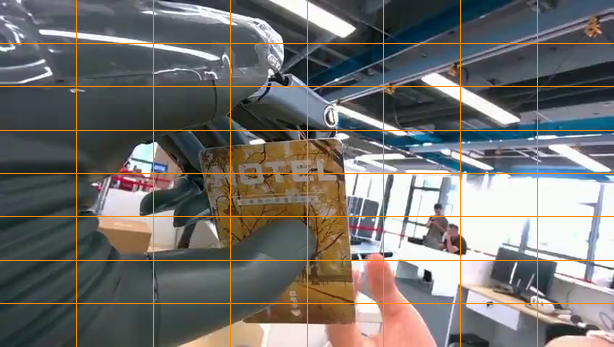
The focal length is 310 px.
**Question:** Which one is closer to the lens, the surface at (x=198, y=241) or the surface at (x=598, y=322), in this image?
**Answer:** The surface at (x=198, y=241).

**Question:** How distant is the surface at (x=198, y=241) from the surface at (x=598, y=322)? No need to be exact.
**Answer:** 214 cm.

